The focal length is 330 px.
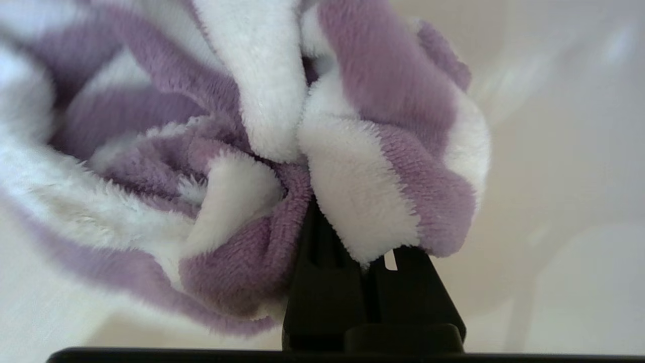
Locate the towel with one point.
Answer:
(262, 151)

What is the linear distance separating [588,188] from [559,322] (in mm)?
71

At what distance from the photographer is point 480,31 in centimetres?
16.2

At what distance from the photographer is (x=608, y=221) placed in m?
0.16

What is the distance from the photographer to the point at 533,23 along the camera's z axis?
0.16 meters

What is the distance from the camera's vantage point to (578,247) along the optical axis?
0.17 m

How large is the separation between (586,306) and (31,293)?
0.30 m

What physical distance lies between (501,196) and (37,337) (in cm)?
26.3

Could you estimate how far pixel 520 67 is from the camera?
0.532 ft

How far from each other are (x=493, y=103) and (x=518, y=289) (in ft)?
0.32

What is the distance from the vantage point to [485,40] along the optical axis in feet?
0.53

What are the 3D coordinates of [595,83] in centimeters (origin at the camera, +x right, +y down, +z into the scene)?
(13.4, -5.0, 15.9)

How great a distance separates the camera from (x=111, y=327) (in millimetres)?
178

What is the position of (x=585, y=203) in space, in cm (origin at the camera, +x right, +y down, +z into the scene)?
(13.3, 0.9, 16.4)

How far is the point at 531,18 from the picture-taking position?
6.24 inches
